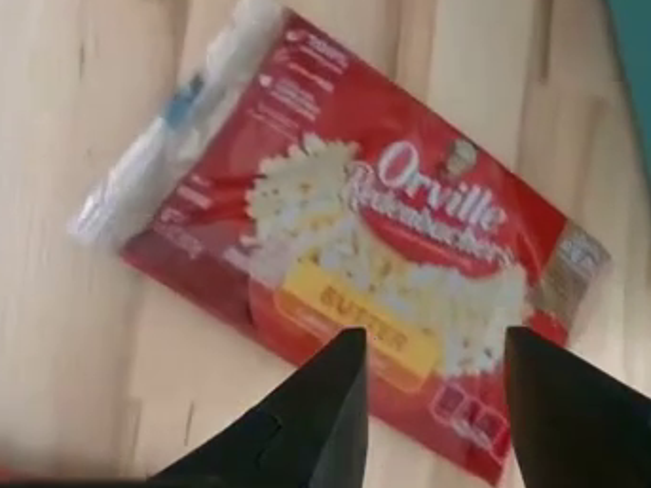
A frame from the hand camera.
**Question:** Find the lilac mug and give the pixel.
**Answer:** I can't answer that: there isn't a lilac mug in the photo.

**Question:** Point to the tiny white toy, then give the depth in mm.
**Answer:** The camera can't see the tiny white toy from here.

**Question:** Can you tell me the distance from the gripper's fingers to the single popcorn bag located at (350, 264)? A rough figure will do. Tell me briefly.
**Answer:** Something like 109 millimeters.

